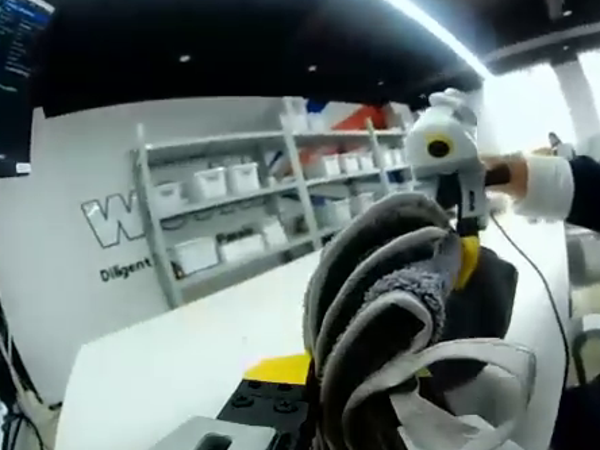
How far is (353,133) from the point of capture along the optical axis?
360.3 centimetres

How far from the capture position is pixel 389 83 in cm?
412.2

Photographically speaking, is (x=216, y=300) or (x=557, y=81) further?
(x=557, y=81)

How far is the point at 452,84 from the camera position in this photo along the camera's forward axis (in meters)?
4.524

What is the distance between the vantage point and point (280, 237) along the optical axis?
3024 mm

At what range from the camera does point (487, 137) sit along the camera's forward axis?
15.293 feet

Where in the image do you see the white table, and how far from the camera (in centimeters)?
[164, 361], 57.3 centimeters

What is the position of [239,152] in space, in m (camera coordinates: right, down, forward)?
(-0.688, -0.817, 3.121)

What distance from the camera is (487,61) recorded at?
358.7cm

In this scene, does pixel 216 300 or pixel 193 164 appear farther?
pixel 193 164

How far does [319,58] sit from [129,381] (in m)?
3.528

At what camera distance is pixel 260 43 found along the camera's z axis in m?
2.480

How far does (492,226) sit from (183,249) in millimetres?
2261

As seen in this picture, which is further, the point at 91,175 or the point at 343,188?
the point at 343,188

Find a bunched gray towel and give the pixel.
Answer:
(375,333)

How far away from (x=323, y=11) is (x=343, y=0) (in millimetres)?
225

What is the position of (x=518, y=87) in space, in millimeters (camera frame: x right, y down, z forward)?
(4097, -2693, 3828)

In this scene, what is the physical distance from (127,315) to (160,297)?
387 millimetres

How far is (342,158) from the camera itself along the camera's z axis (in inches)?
135.98
